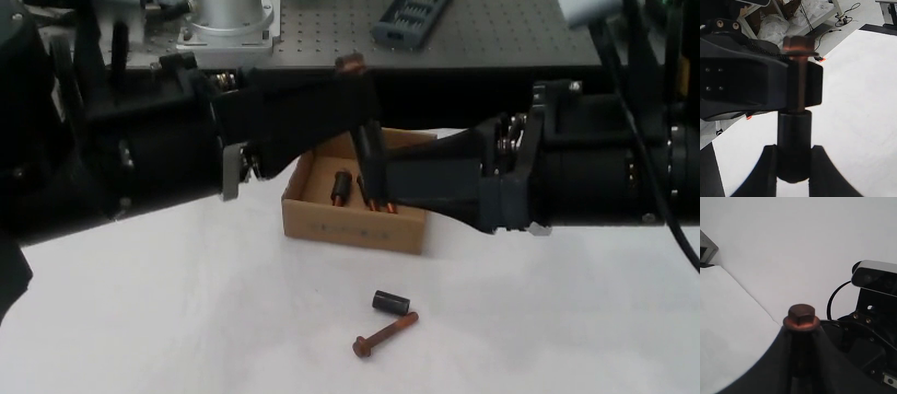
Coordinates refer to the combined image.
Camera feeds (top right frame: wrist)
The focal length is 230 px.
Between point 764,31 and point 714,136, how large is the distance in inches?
50.57

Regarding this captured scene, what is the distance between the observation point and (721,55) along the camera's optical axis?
11.9 cm

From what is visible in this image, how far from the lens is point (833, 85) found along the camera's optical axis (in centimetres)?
63.7

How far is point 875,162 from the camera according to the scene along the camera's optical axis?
0.421m

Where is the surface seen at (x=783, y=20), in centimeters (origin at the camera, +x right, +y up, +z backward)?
(-18.3, 92.2, -272.1)

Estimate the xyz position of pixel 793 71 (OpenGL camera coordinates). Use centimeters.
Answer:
(-0.2, 1.3, -11.0)

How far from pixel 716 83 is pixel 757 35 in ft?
8.917

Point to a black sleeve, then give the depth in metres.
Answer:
(794,144), 0.108 metres

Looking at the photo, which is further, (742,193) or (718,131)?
(718,131)

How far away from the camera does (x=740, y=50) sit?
0.393ft

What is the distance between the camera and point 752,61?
118 millimetres

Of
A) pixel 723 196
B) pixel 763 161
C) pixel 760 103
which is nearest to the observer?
pixel 763 161

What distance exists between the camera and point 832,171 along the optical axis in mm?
92

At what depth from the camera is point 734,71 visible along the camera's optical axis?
0.127 metres

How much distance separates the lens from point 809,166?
10.6 centimetres

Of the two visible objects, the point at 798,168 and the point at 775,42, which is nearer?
the point at 798,168

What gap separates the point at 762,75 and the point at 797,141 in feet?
0.123

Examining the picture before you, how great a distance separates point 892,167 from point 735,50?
0.368 metres
